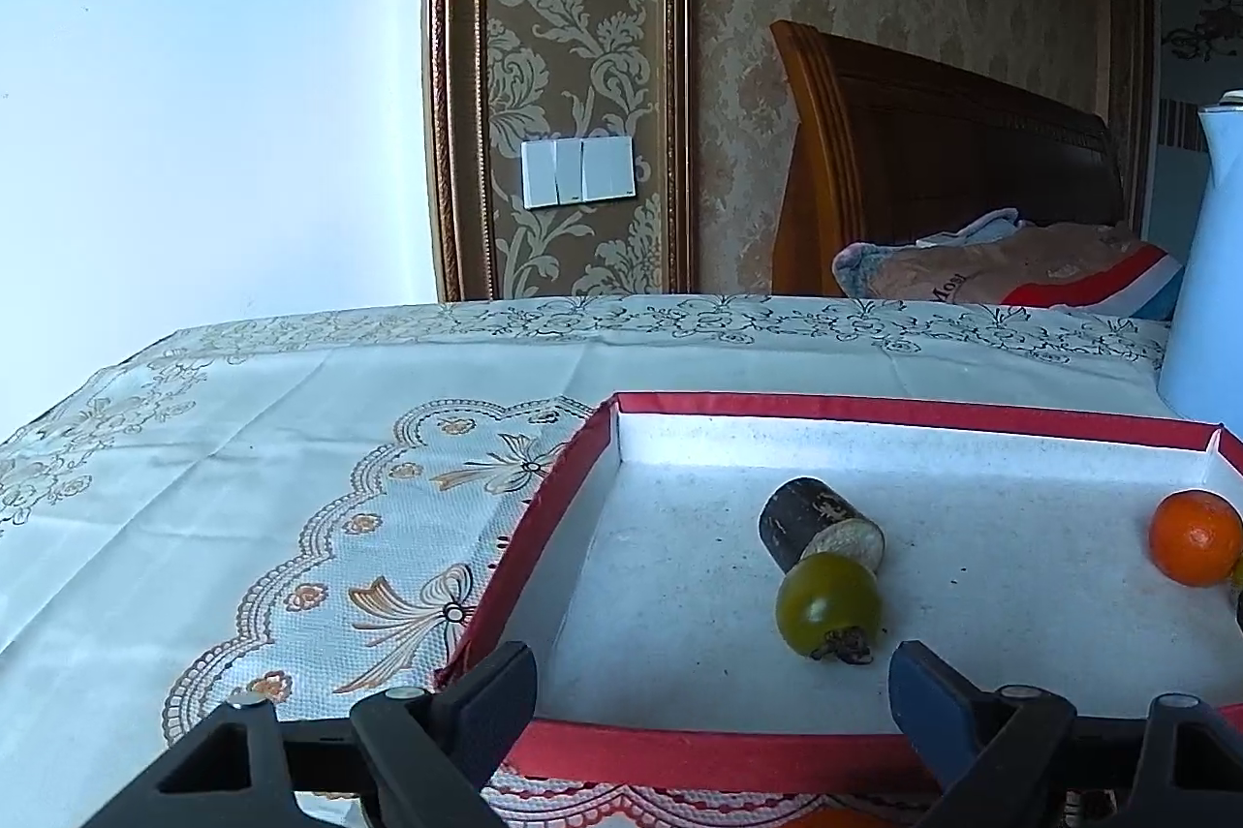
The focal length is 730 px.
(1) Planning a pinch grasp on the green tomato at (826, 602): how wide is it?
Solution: About 3.2 cm.
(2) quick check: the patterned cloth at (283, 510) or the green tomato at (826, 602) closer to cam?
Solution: The green tomato.
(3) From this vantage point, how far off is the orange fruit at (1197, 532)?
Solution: About 23.8 cm.
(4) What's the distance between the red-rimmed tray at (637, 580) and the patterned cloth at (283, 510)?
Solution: About 17.8 cm.
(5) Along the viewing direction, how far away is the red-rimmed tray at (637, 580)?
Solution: About 26.2 cm.
